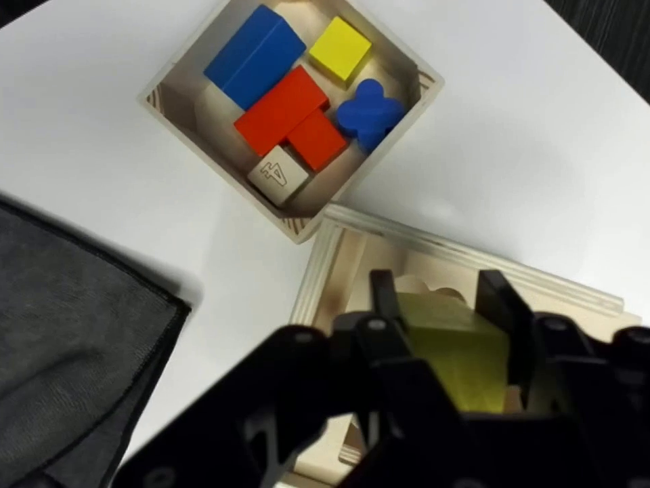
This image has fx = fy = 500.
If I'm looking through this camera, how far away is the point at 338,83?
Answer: 34.1 centimeters
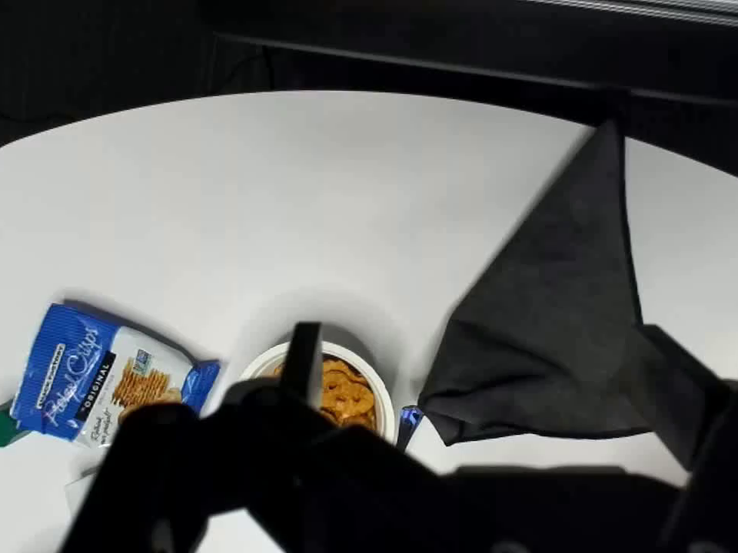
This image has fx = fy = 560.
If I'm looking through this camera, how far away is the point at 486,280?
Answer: 54.8 centimeters
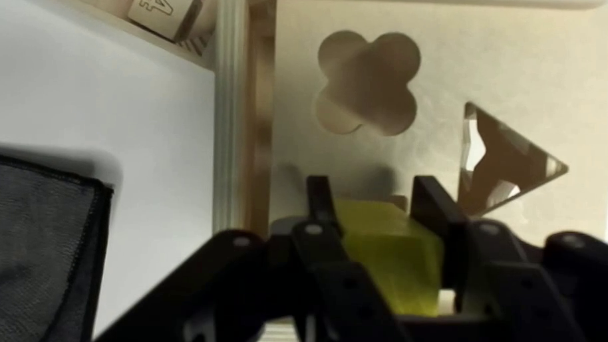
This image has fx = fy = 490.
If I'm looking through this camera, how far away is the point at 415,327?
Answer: 9.6 centimeters
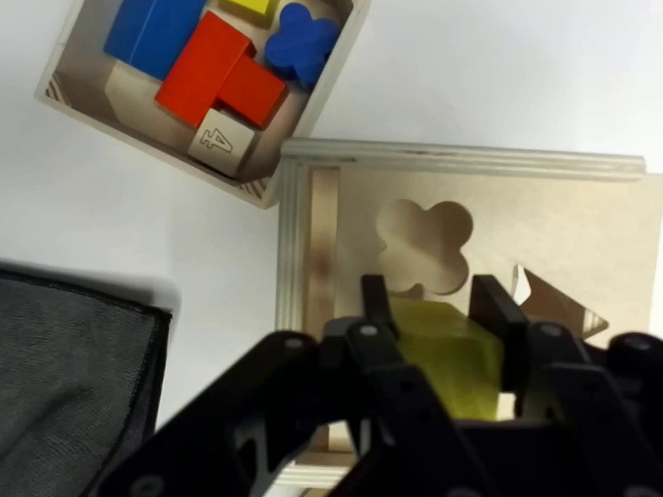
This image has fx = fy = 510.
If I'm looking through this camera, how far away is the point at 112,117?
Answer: 31.8 centimeters
